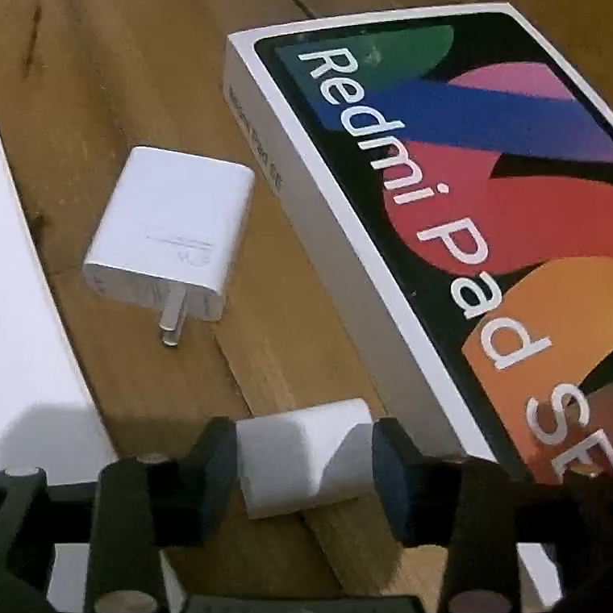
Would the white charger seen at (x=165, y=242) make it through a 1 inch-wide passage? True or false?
false
